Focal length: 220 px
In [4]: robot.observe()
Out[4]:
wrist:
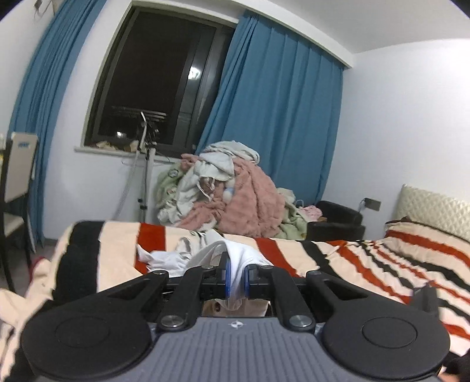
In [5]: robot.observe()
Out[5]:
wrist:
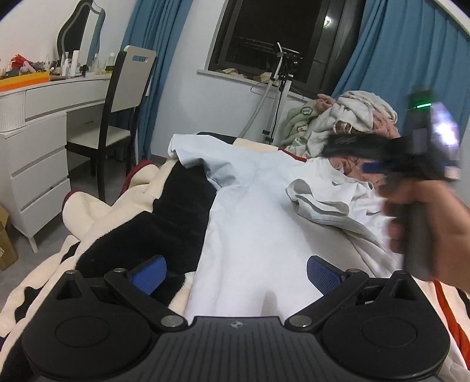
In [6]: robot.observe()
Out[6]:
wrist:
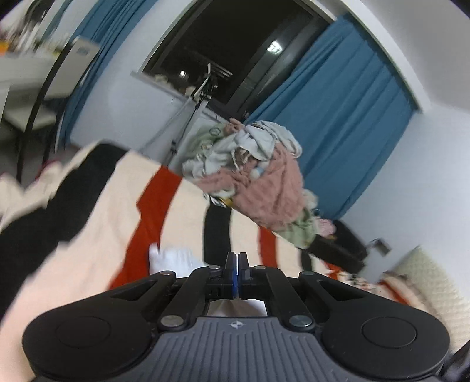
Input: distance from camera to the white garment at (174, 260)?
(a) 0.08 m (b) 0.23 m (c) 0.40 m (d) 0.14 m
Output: c
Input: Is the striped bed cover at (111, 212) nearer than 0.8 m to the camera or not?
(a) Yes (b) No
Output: a
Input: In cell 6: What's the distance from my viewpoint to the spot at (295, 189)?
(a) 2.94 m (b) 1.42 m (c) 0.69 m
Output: b
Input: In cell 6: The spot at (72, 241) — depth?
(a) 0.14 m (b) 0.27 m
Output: b
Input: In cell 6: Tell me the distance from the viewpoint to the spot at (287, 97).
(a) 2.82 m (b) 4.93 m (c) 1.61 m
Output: c
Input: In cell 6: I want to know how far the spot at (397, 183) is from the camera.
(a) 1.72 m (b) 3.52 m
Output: a
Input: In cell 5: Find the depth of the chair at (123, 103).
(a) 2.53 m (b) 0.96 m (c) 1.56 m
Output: b
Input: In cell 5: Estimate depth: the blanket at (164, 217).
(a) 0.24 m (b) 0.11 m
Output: a
